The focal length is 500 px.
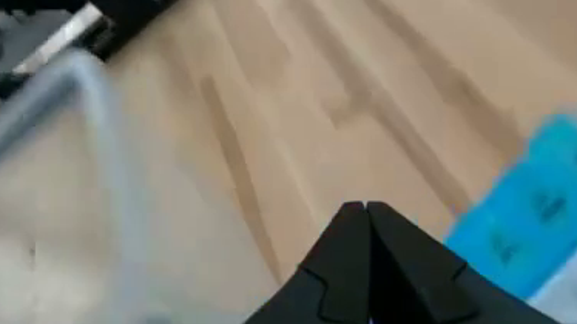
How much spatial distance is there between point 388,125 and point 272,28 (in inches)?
7.01

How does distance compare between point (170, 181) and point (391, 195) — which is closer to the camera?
point (391, 195)

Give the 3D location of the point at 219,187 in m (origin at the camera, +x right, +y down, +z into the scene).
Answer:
(-0.051, 0.019, 0.388)

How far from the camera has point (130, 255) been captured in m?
0.410

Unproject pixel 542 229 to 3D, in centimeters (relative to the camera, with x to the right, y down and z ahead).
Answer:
(10.7, 2.8, 20.7)

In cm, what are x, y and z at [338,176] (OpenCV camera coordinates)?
(3.3, 0.9, 32.7)

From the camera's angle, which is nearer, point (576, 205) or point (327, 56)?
point (576, 205)

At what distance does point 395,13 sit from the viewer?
368mm

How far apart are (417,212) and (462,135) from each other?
0.173 ft

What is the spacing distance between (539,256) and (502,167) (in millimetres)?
74

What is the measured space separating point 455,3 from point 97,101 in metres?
0.406

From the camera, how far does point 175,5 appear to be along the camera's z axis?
584mm

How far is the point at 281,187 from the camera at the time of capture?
0.351 metres

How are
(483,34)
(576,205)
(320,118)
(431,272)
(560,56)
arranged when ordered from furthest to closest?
(320,118), (483,34), (560,56), (576,205), (431,272)

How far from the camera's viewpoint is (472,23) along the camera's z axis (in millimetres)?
323

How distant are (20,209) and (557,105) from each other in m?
0.528

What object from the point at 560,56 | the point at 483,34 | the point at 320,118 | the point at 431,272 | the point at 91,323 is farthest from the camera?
the point at 91,323

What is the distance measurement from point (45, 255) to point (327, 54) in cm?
32.1

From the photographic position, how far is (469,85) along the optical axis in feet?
0.991

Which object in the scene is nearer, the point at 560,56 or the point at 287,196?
the point at 560,56

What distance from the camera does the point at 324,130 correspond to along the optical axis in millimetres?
354

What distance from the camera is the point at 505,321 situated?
5.8 centimetres

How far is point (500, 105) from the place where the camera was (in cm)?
28.3
